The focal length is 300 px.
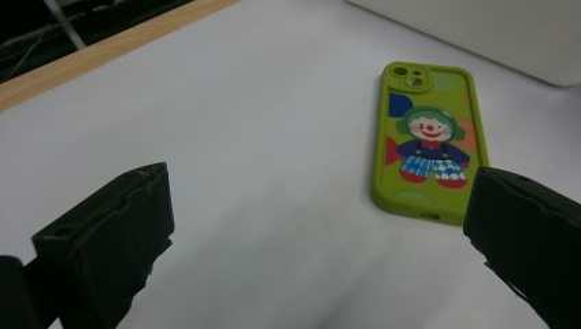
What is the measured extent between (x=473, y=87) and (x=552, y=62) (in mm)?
66

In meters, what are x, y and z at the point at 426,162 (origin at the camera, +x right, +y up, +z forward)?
(0.095, 0.001, 0.204)

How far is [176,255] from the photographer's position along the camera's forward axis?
0.609ft

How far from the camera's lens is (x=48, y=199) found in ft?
0.711

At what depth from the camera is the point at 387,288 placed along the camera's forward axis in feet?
0.547

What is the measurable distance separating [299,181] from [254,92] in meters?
0.108

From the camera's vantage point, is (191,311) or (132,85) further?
(132,85)

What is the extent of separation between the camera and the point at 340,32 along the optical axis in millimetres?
327

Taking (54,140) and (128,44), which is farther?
(128,44)

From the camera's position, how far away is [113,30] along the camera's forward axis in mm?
1634

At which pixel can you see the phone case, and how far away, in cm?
(426, 141), 21.4 cm

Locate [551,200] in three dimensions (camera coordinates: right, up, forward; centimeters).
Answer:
(5.9, -0.8, 6.6)

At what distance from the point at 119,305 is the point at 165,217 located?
22mm

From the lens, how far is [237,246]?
7.35 inches

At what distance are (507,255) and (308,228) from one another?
12.6 cm

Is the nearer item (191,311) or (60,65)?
(191,311)

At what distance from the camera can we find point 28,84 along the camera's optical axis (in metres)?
0.339

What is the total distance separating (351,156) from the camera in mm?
223
